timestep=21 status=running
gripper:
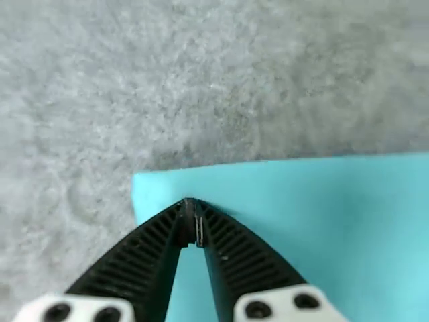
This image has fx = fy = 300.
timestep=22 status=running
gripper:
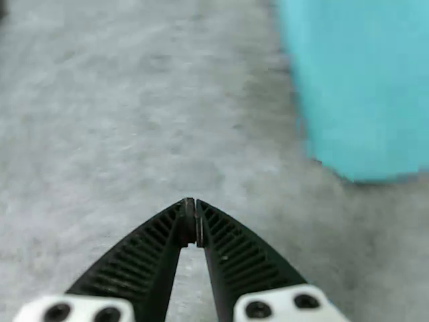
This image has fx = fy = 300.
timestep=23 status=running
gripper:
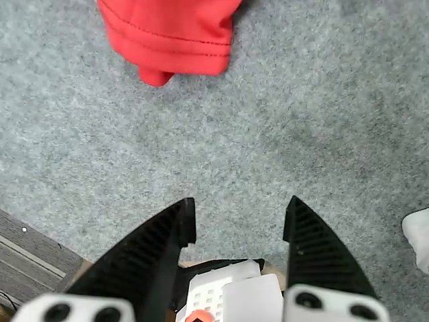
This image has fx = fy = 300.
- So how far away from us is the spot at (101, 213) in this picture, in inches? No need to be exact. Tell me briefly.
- The spot at (101, 213) sits about 9 in away.
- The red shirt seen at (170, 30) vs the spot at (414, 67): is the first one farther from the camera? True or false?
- False.
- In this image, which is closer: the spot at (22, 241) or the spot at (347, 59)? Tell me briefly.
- The spot at (347, 59) is nearer.
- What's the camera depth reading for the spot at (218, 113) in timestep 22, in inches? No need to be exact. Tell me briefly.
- Looks like 7 in.
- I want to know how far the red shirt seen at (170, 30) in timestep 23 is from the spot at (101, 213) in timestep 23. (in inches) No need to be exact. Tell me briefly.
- I get 6 in.
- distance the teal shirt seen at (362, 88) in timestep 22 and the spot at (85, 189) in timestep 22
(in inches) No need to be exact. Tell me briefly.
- Roughly 7 in in a straight line.
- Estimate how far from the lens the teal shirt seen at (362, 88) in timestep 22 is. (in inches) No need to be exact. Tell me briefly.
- Around 7 in.
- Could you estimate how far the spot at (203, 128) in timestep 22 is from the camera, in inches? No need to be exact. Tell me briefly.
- I'd estimate 7 in.
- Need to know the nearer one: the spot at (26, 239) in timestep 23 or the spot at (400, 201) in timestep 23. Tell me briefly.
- The spot at (400, 201) in timestep 23 is the nearer one.
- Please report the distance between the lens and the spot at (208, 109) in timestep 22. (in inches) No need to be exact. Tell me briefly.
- Estimated at 7 in.
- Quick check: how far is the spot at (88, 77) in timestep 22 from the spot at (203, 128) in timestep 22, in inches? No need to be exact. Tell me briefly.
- My estimate is 3 in.
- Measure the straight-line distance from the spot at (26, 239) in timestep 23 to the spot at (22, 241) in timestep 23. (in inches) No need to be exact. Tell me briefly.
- Around 1 in, point to point.
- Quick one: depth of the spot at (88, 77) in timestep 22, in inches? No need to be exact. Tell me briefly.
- Maybe 7 in.
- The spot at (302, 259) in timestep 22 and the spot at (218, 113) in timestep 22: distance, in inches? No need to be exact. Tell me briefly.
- 4 in or so.
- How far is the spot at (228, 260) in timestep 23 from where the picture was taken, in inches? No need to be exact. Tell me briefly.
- Roughly 9 in.
